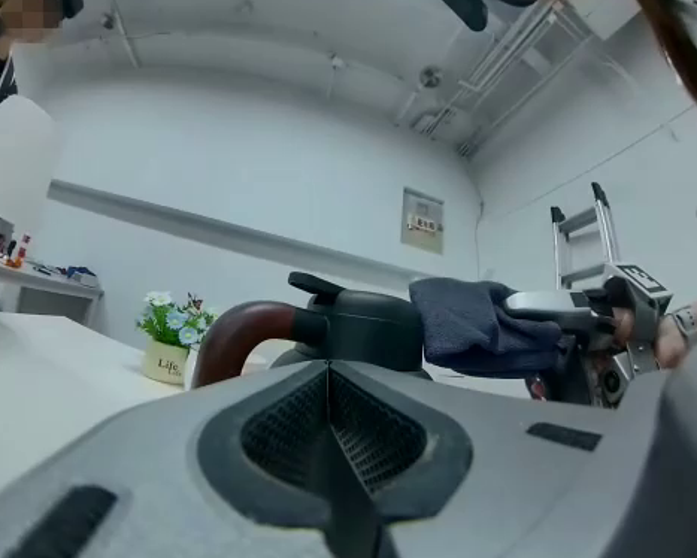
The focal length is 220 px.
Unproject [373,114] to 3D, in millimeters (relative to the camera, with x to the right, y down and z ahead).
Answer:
(306, -1756, 2045)

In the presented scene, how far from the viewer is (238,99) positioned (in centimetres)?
156.9

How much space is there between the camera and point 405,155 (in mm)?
2083

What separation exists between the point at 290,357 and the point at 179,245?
1745 millimetres

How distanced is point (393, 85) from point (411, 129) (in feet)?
1.836

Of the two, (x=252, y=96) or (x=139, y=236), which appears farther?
(x=252, y=96)

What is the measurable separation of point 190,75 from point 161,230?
174.0cm

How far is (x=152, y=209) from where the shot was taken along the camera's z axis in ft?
4.317

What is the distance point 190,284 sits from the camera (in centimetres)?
139.2

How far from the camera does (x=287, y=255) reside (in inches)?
64.92

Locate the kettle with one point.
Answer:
(348, 325)

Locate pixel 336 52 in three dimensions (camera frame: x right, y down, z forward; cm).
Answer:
(-6.2, -208.2, 149.0)

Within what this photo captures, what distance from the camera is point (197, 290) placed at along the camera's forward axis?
1.407 m

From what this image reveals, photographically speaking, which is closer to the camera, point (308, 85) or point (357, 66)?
point (357, 66)

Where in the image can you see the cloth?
(479,321)

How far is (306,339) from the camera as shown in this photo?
5.35 inches

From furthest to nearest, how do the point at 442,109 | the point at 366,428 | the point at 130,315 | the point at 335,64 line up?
the point at 442,109
the point at 335,64
the point at 130,315
the point at 366,428

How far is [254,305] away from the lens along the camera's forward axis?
115 mm

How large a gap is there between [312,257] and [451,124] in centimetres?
218.4
